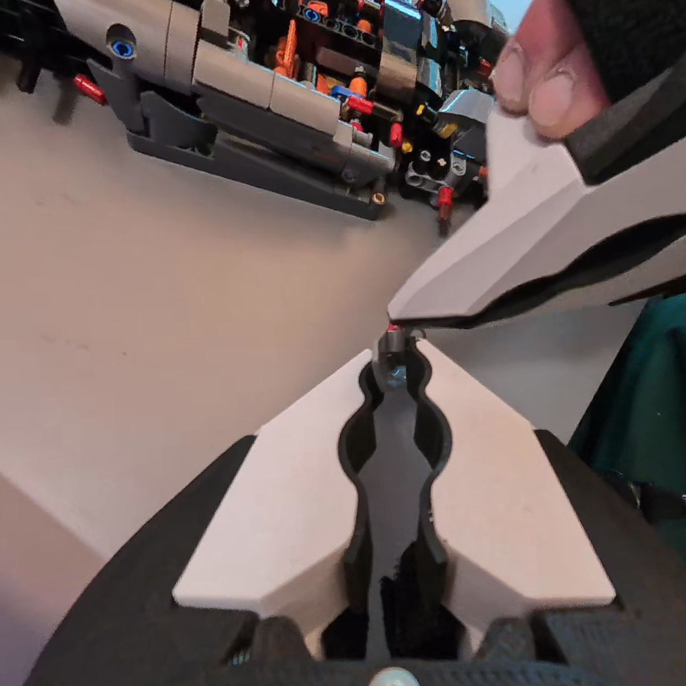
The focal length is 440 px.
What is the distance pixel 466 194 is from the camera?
0.238 m

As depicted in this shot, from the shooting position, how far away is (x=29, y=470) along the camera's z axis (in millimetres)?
146

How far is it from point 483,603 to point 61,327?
6.30 inches

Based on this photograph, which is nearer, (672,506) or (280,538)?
(280,538)

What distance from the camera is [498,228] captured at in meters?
0.106

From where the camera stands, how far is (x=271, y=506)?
7.7cm

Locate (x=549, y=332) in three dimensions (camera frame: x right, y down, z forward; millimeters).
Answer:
(110, -5, 223)

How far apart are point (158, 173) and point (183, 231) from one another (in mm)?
26

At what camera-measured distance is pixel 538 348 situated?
217mm

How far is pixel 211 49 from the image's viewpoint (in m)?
0.161

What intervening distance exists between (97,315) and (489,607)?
0.521ft

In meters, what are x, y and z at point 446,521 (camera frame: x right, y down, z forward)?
(0.018, 0.030, 0.070)

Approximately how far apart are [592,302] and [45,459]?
0.583 ft

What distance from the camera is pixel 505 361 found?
0.685 ft

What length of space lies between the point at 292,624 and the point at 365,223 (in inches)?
7.23

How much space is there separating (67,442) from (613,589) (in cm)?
15.8

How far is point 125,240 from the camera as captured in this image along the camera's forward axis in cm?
18.1

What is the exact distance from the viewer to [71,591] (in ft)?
0.449

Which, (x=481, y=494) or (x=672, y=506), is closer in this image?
(x=481, y=494)

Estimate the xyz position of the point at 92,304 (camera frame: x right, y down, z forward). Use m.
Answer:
(-0.085, -0.012, 0.169)
